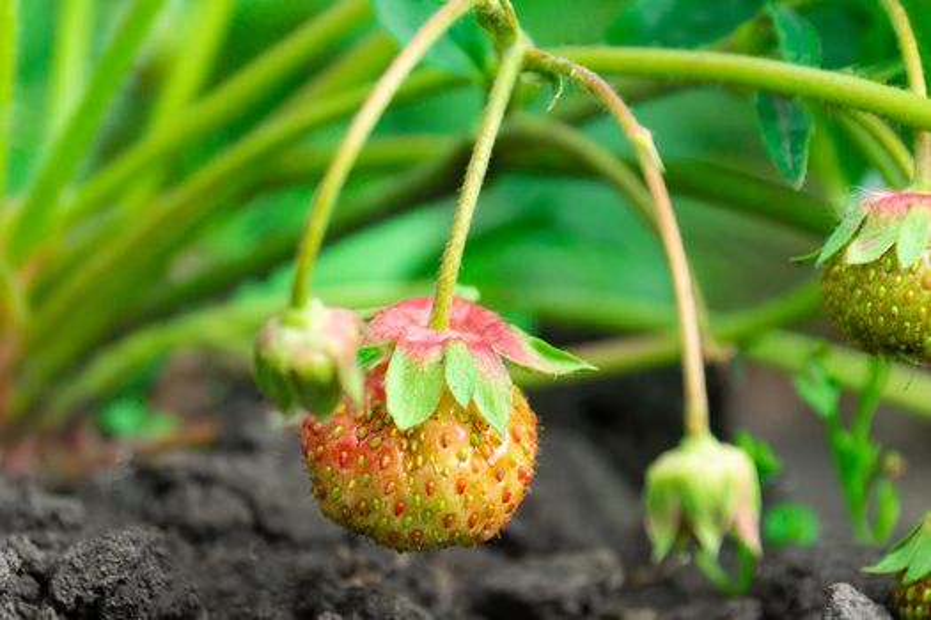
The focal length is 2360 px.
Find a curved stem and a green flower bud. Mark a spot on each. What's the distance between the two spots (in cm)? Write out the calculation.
Curved stem: at (664, 224), depth ~ 25.2 cm
Green flower bud: at (703, 496), depth ~ 24.2 cm
Offset in the image plane ~ 2.9 cm
Depth offset = 25.2 - 24.2 = 1.0 cm
Straight-line distance = sqrt(offset in the image plane**2 + depth offset**2) = sqrt(2.9**2 + 1.0**2) = 3.1 cm
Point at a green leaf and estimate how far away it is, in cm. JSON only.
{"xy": [786, 135], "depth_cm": 29.9}
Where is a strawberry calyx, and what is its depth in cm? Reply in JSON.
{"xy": [454, 360], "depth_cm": 25.4}
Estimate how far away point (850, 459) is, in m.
0.316
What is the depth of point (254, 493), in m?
0.343
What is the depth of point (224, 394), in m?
0.443
